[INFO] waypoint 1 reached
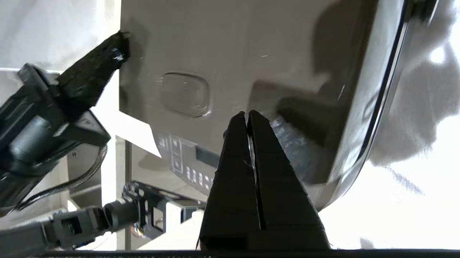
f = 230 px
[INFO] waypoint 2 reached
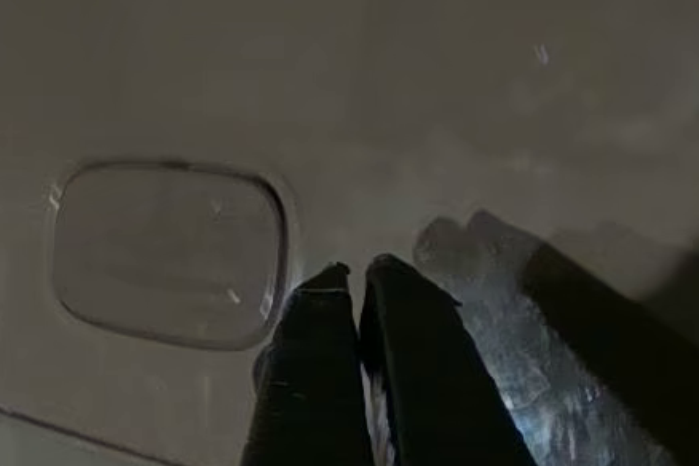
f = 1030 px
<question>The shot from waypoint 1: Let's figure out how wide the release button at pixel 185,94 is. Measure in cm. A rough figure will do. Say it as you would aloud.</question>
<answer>Four centimetres</answer>
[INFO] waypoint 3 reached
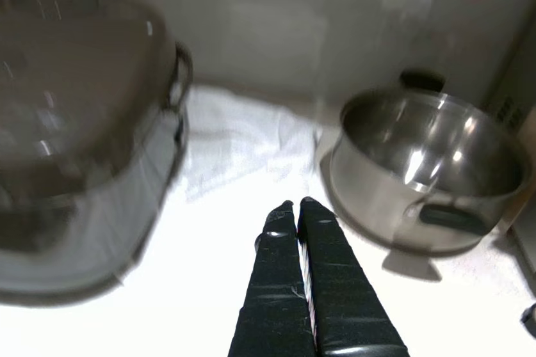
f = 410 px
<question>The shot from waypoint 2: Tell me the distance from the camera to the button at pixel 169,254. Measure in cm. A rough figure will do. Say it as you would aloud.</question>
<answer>Nineteen centimetres</answer>
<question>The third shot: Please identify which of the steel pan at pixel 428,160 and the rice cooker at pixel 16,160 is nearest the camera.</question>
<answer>The rice cooker</answer>
